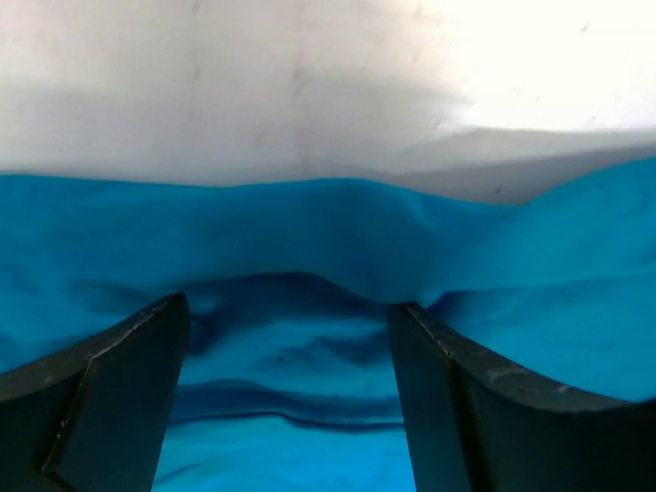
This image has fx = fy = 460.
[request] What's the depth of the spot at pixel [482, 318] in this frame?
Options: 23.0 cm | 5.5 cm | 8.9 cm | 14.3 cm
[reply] 14.3 cm
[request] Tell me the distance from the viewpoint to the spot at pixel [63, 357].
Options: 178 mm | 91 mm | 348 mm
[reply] 91 mm
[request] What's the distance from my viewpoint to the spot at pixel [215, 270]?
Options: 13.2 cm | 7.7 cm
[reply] 13.2 cm
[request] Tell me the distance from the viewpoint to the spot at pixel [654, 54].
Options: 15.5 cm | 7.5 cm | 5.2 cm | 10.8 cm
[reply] 10.8 cm
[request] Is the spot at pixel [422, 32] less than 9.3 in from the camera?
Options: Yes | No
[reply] Yes
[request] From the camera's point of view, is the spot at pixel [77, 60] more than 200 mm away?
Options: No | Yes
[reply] No
